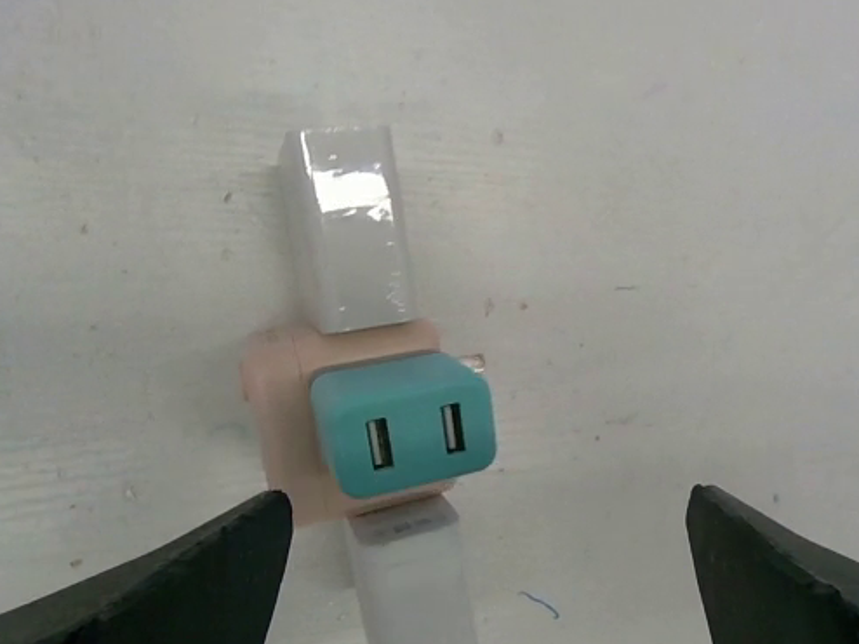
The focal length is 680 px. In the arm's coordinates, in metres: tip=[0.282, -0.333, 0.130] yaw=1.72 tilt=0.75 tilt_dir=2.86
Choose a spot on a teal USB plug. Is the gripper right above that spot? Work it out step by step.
Teal USB plug: at (402, 423)
Going straight down, the gripper lands at: (463, 473)
Offset right in the picture ≈ -0.014 m
Offset up in the picture ≈ 0.013 m
Picture right, in the arm's axes = (cos(yaw), sin(yaw)) = (cos(1.72), sin(1.72)) = (-0.149, 0.989)
Picture up, in the arm's axes = (-sin(yaw), cos(yaw)) = (-0.989, -0.149)
Move = offset right · picture right + offset up · picture up = -0.014 · (-0.149, 0.989) + 0.013 · (-0.989, -0.149) = (-0.011, -0.016) m
New position = tip + move = (0.282, -0.333) + (-0.011, -0.016) = (0.271, -0.349) m
Length of the move = √((-0.011)² + (-0.016)²) = 0.019 m
Lined up (within 0.02 m)? 0.019 < 0.02, so yes
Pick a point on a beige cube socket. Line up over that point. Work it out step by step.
Beige cube socket: at (282, 362)
Going straight down, the gripper lands at: (463, 473)
Offset right in the picture ≈ -0.039 m
Offset up in the picture ≈ 0.023 m
Picture right, in the arm's axes = (cos(yaw), sin(yaw)) = (cos(1.72), sin(1.72)) = (-0.149, 0.989)
Picture up, in the arm's axes = (-sin(yaw), cos(yaw)) = (-0.989, -0.149)
Move = offset right · picture right + offset up · picture up = -0.039 · (-0.149, 0.989) + 0.023 · (-0.989, -0.149) = (-0.017, -0.042) m
New position = tip + move = (0.282, -0.333) + (-0.017, -0.042) = (0.265, -0.375) m
Length of the move = √((-0.017)² + (-0.042)²) = 0.045 m
Lined up already (within 0.02 m)? 0.045 ≥ 0.02, so no
